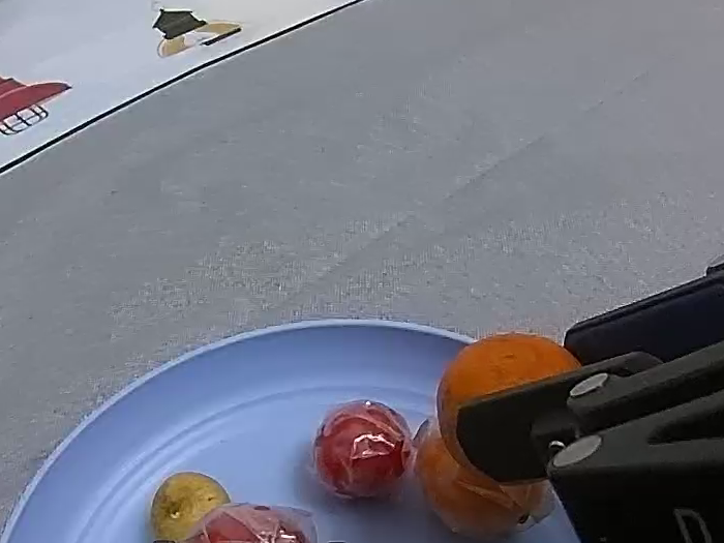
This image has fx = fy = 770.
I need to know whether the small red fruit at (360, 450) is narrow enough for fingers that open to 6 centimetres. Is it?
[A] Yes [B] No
A
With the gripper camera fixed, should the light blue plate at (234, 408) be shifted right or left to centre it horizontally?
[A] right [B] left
A
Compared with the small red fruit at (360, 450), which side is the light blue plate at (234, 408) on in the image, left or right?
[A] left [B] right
A
